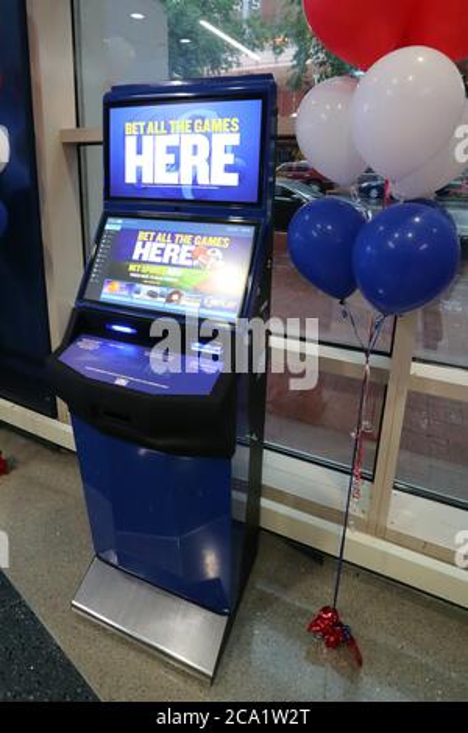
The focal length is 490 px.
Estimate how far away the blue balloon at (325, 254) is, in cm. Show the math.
Edge pixels: (334, 196), (335, 299)
Actual size ≈ 27.7 cm
Size in the image = sqrt((335 - 334)^2 + (299 - 196)^2) = 103 px
Depth = focal length * actual size / size in the image = 490 * 27.7 / 103 = 131.8 cm
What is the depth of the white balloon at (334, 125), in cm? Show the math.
Edge pixels: (334, 77), (346, 187)
Actual size ≈ 28.9 cm
Size in the image = sqrt((346 - 334)^2 + (187 - 77)^2) = 111 px
Depth = focal length * actual size / size in the image = 490 * 28.9 / 111 = 127.6 cm
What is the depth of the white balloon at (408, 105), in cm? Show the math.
Edge pixels: (406, 46), (406, 176)
Actual size ≈ 27.1 cm
Size in the image = 176 - 46 = 130 px
Depth = focal length * actual size / size in the image = 490 * 27.1 / 130 = 102.1 cm
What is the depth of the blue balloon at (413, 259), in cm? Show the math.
Edge pixels: (407, 202), (406, 312)
Actual size ≈ 25.5 cm
Size in the image = sqrt((407 - 406)^2 + (312 - 202)^2) = 110 px
Depth = focal length * actual size / size in the image = 490 * 25.5 / 110 = 113.6 cm
